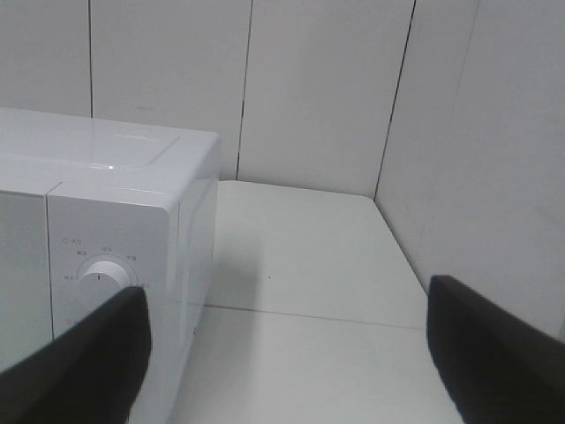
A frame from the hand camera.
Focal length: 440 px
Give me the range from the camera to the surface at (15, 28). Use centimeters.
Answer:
92.0
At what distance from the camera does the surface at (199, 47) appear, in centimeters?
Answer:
94.8
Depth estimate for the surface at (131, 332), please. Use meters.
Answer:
0.105
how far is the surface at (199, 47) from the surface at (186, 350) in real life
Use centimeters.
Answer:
66.9
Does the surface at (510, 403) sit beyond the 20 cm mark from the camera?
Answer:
no
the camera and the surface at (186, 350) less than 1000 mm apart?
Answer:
yes
